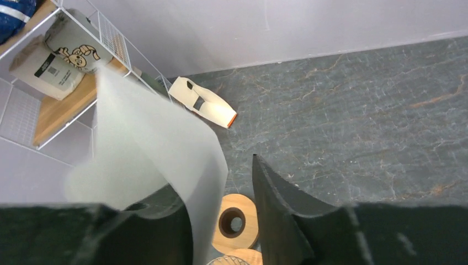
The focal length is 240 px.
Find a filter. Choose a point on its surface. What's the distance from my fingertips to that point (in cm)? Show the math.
Where the fingertips would meet: pixel (229, 161), depth ≈ 14.9 cm
Filter: pixel (38, 67), depth ≈ 51.8 cm
Ahead = object depth - fingertip depth = 51.8 - 14.9 = 36.9 cm
Right of the fingertips ≈ -42.7 cm
Down from the fingertips ≈ -16.2 cm
Straight-line distance = sqrt(ahead^2 + right^2 + down^2) = sqrt(36.9^2 + (-42.7)^2 + (-16.2)^2) = 58.7 cm
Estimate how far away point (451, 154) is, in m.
0.405
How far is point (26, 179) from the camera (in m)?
0.630
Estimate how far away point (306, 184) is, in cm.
48.6
